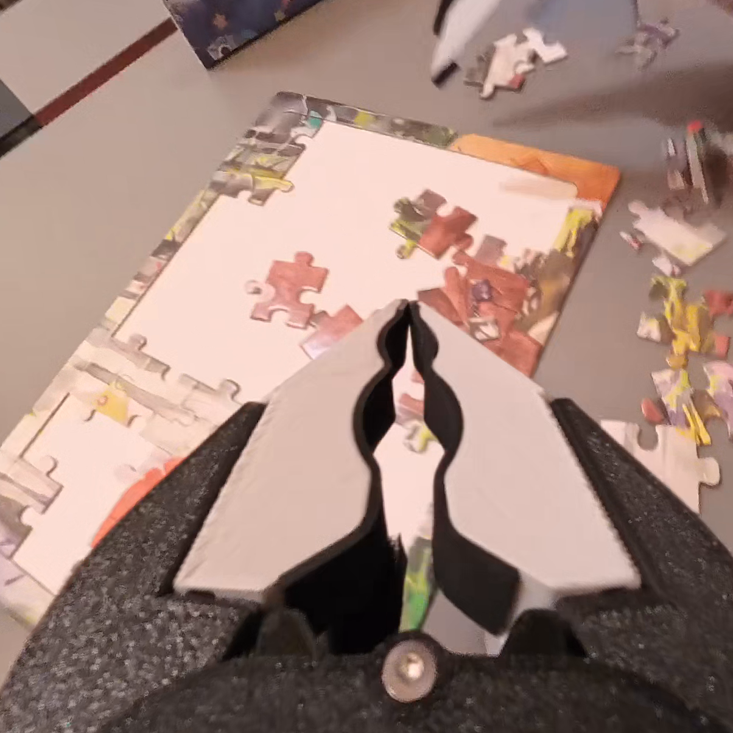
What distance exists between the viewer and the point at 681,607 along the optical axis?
5.8 centimetres

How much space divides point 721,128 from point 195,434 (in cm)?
29.2

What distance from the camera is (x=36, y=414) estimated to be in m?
0.263

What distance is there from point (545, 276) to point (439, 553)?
170 millimetres

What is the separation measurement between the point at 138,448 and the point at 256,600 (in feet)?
0.645

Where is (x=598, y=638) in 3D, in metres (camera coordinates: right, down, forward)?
(0.028, 0.032, 0.057)

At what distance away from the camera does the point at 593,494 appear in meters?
0.073

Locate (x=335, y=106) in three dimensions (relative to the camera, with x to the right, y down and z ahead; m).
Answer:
(-0.016, -0.159, 0.297)

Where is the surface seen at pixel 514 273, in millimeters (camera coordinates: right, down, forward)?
(71, -44, 222)

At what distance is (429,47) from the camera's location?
0.297 meters

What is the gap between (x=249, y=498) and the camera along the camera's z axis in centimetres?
7.8

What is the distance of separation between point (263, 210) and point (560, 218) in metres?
0.160

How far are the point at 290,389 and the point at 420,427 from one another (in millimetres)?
115

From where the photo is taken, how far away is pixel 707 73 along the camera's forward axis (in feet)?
0.770

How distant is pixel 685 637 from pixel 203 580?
6.0cm

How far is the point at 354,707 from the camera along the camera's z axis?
0.050 m

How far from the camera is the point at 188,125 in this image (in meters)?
0.326

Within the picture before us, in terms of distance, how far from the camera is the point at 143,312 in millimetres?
272
